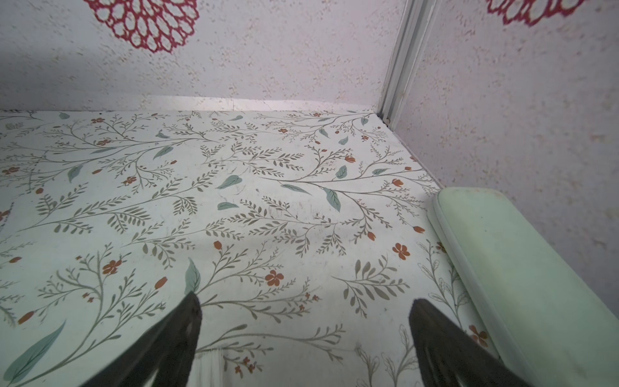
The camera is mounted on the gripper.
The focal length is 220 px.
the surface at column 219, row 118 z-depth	386mm
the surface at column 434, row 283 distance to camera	196mm
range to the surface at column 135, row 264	188mm
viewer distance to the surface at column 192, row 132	347mm
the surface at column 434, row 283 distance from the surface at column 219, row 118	385mm
